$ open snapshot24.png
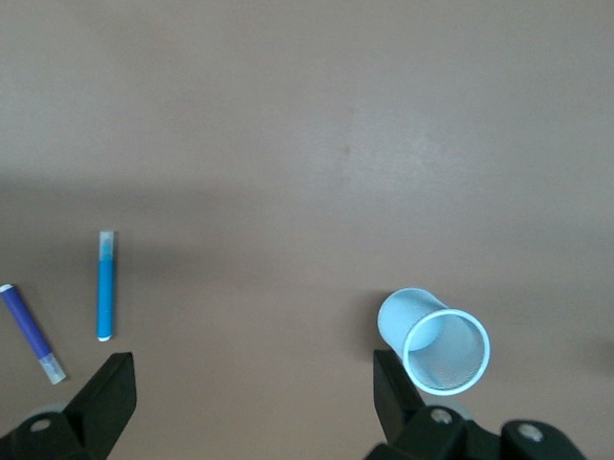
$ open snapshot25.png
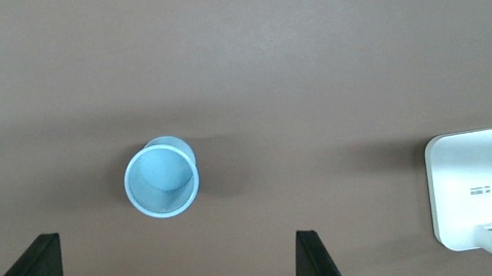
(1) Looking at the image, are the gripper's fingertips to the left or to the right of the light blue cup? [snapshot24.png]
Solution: Left.
